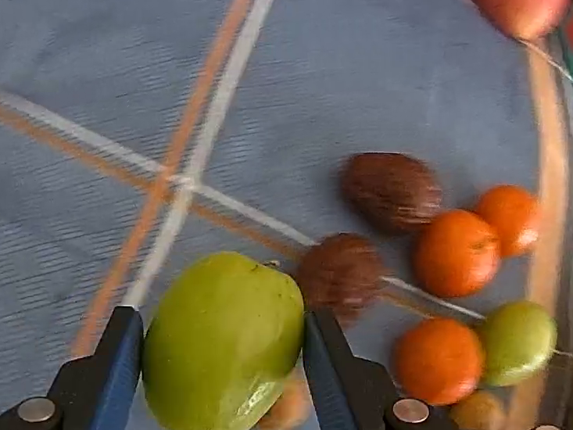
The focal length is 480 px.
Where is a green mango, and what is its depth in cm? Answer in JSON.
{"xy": [221, 349], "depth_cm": 9.9}
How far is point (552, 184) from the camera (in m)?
0.238
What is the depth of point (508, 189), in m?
0.201
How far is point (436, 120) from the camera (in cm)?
23.1
